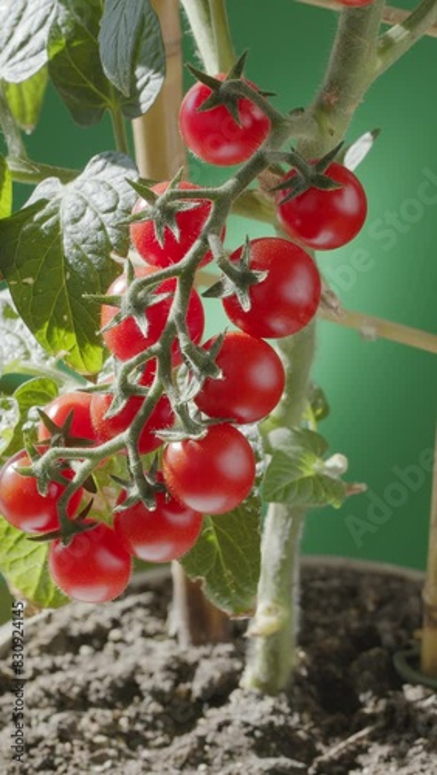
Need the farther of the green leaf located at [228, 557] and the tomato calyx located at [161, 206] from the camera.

The green leaf.

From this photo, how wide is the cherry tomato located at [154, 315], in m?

0.026 meters.

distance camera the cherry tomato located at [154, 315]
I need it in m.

0.432 meters.

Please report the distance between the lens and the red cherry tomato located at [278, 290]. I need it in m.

0.428 meters.

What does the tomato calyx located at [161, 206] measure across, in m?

0.018 meters.

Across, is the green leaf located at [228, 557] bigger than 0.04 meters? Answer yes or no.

No.

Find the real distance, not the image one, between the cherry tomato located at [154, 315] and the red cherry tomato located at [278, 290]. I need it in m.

0.032 meters.

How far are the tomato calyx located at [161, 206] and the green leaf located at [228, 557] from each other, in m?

0.170 meters.

